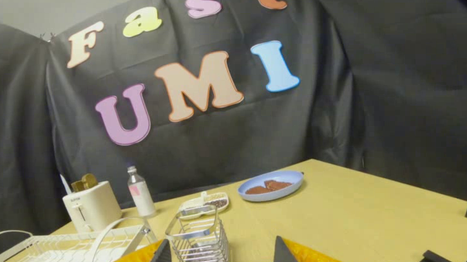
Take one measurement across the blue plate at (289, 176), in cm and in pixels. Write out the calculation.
Actual span ≈ 19.2 cm
Edges: (239, 194), (303, 178)
Apparent span = sqrt((303 - 239)^2 + (194 - 178)^2) = 66 px
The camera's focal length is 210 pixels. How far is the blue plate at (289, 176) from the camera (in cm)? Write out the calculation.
Distance from the camera = focal length * actual span / apparent span = 210 * 19.2 / 66 = 61.1 cm
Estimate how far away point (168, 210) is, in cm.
66.5
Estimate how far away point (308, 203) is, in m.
0.435
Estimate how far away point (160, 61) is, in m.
0.916
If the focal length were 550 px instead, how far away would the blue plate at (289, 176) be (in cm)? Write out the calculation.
Distance from the camera = focal length * actual span / apparent span = 550 * 19.2 / 66 = 160.0 cm
